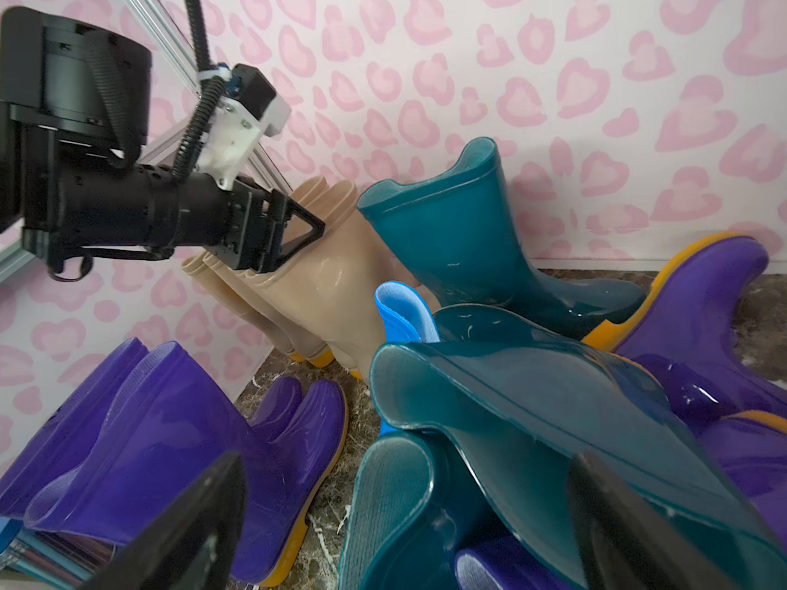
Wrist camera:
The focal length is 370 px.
Input: lateral offset of the dark teal boot @ <441, 221> from the gripper fingers (millimetres)?
Output: right: 37
Input: whats the distance gripper tips -> the purple boot @ <680, 338>
Answer in millimetres. Just the number.
Output: 369
Input: Estimate the camera's range to the dark teal boot @ <441, 221>. Answer in millimetres. Just the number.
Output: 379
